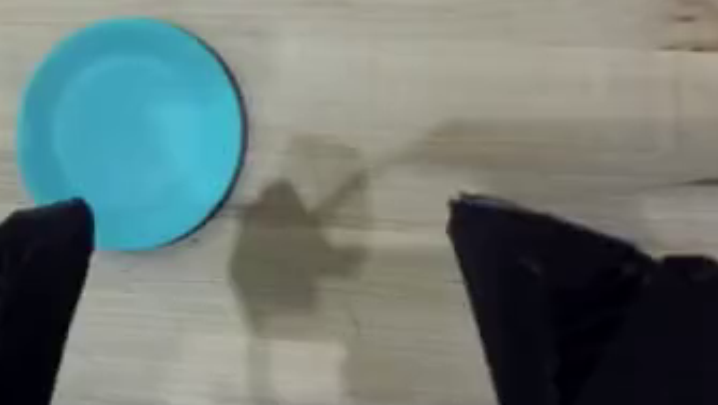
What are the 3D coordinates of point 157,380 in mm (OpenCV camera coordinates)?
(-99, 88, 381)

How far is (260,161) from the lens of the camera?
37.8 centimetres

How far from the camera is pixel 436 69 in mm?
375

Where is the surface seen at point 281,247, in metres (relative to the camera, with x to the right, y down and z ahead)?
(-0.038, 0.022, 0.379)

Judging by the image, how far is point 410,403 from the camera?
37.8 cm

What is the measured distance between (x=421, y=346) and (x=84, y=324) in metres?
0.165

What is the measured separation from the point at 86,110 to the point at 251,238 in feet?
0.341

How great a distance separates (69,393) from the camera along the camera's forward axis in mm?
383

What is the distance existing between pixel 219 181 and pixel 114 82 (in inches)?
2.86

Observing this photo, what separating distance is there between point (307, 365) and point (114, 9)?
200mm

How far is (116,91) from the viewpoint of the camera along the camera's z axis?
1.228ft

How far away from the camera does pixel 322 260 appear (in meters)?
0.378

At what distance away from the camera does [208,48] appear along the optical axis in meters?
0.376

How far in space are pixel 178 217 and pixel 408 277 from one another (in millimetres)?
113

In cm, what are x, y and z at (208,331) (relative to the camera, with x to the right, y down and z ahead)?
(-7.4, 6.3, 38.0)

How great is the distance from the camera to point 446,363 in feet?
1.237

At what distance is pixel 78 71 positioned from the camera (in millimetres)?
374

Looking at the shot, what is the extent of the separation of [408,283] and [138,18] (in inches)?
7.32
